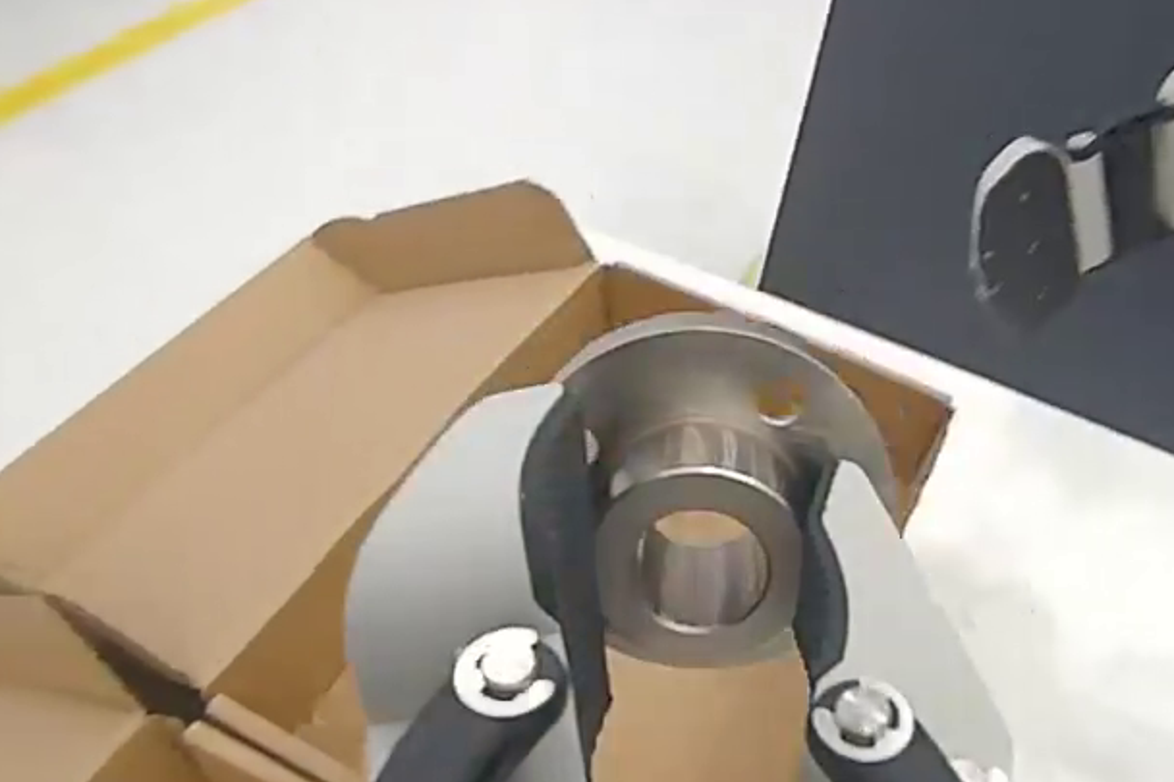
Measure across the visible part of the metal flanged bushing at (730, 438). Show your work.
True size ≈ 4.9 cm
Edges: (708, 314), (768, 652)
Size in pixels = √((768 − 708)² + (652 − 314)²) = 343 px
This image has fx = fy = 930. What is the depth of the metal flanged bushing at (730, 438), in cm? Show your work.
Depth = focal length × true size / size in pixels = 930 × 4.9 / 343 = 13.3 cm
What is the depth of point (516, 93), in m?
2.09
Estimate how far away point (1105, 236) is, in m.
0.31
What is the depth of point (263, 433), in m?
0.52
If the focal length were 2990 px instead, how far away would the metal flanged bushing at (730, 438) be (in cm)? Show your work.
Depth = focal length × true size / size in pixels = 2990 × 4.9 / 343 = 42.7 cm
